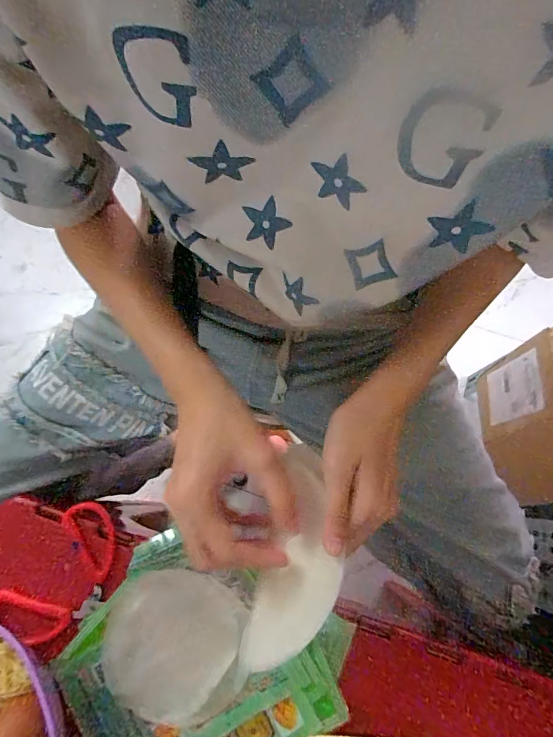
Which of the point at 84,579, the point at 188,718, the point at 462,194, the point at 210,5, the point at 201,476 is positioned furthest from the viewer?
the point at 84,579

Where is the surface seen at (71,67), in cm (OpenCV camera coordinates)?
(-9.8, -14.4, 18.7)

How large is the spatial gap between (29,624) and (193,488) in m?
0.305

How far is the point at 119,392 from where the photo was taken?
440 millimetres

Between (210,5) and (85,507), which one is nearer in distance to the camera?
(210,5)

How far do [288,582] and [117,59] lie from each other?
1.043ft

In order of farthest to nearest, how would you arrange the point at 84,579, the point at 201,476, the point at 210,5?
the point at 84,579, the point at 201,476, the point at 210,5

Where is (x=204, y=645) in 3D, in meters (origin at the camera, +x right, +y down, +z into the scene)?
(-0.071, 0.272, 0.404)

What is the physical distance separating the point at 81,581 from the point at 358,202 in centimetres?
45.2

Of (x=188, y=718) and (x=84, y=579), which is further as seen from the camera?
(x=84, y=579)

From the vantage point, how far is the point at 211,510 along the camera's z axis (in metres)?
0.256

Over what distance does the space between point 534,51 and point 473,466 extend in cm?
39.8

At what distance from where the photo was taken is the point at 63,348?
0.433 metres

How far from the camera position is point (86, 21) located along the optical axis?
169 mm

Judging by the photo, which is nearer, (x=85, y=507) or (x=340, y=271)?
(x=340, y=271)

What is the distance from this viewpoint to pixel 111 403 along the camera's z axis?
44.2 centimetres

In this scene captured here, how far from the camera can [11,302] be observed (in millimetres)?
1075

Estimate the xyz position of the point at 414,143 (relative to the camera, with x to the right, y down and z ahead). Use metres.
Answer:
(0.067, -0.110, 0.192)

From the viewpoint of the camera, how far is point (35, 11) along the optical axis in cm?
16.5

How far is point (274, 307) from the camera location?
30.7 cm

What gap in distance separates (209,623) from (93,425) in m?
0.240

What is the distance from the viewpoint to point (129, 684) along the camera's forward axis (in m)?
0.399

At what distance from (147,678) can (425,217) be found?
0.475 m
